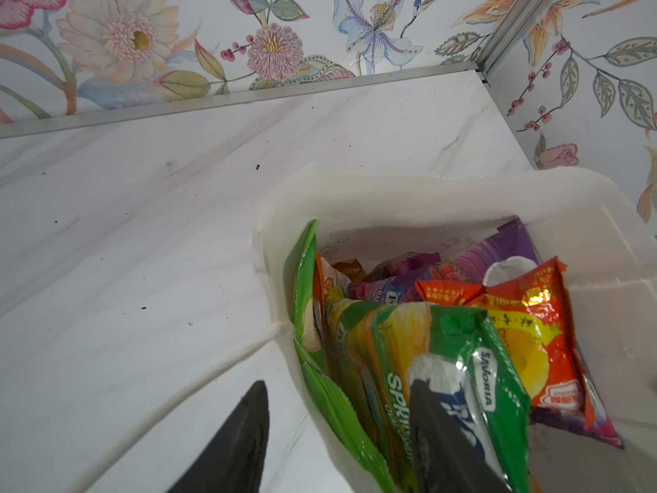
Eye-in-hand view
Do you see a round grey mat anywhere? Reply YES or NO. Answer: NO
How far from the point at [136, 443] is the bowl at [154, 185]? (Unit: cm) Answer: The camera can't see the bowl from here.
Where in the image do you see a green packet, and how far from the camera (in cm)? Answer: [419, 362], 12.2 cm
